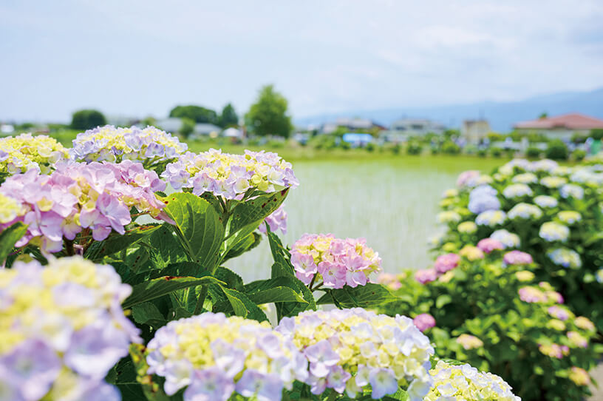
Question: Determine the distance from the hydrangea flower cluster at 230,172 to the pink hydrangea bloom at 334,260.
a: 17.8 centimeters
b: 74.9 centimeters
c: 36.5 centimeters
d: 153.6 centimeters
Answer: a

Question: Determine the distance from the green leaf at 164,288 to the spot at 168,345.
a: 2.4 centimeters
b: 4.4 centimeters
c: 7.9 centimeters
Answer: c

Question: Determine the distance from the spot at 4,169 to the spot at 80,305.
a: 17.6 centimeters
b: 10.4 centimeters
c: 50.4 centimeters
d: 29.8 centimeters
Answer: d

Question: What is the distance between the camera and the spot at 4,169?
a: 80.7 centimeters
b: 40.3 centimeters
c: 162.0 centimeters
d: 20.1 centimeters
Answer: a

Question: what depth is the green leaf at 164,288 at
a: 143.2 centimeters
b: 35.0 centimeters
c: 70.8 centimeters
d: 289.9 centimeters
Answer: c

Question: Please report the distance between the lens and the pink hydrangea bloom at 334,260.
a: 112.8 centimeters
b: 78.3 centimeters
Answer: b

Question: How much distance separates the camera from the hydrangea flower cluster at 230,172?
a: 76.8 centimeters
b: 128.7 centimeters
c: 27.3 centimeters
d: 45.8 centimeters
Answer: a

